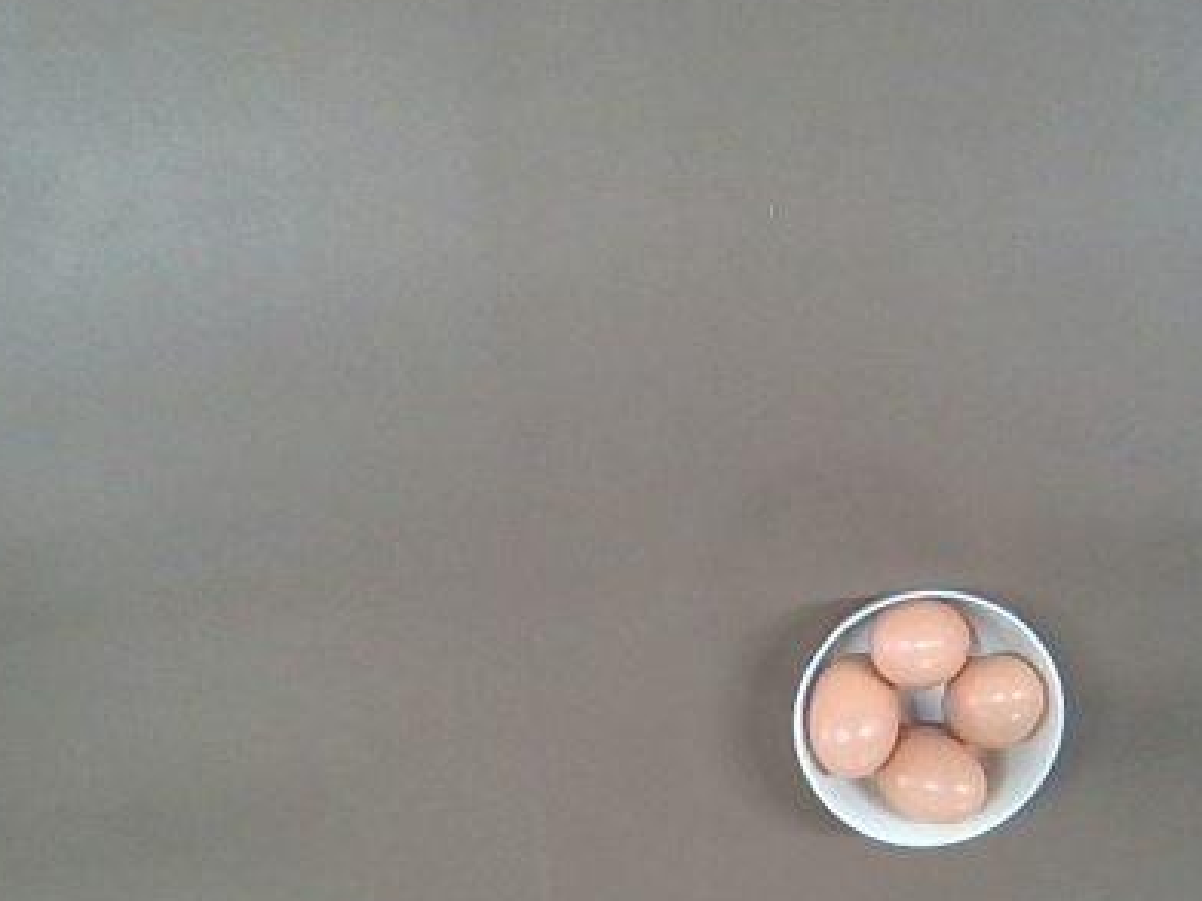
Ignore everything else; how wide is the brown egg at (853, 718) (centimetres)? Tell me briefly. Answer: About 4.0 centimeters, judging by the image.
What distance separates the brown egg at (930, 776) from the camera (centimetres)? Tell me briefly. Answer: Depth: 51.9 centimeters.
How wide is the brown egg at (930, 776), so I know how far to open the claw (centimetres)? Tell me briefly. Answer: Best guess: 4.4 centimeters.
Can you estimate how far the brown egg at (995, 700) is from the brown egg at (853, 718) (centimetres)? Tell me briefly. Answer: About 6.1 centimeters.
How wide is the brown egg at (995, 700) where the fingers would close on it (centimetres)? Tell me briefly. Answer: 4.2 centimeters or so.
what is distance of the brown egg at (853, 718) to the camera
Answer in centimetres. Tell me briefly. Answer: Somewhere near 51.6 centimeters.
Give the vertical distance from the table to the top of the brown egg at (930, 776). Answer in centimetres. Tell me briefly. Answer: It reaches 5.2 centimeters.
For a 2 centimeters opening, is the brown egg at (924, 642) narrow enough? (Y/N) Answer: N.
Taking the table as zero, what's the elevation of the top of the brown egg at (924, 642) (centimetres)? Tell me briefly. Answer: It reaches 5.1 centimeters.
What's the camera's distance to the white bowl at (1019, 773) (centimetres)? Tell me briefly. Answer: Somewhere near 52.8 centimeters.
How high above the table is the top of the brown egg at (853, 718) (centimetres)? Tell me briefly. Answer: Its top is 5.0 centimeters up.
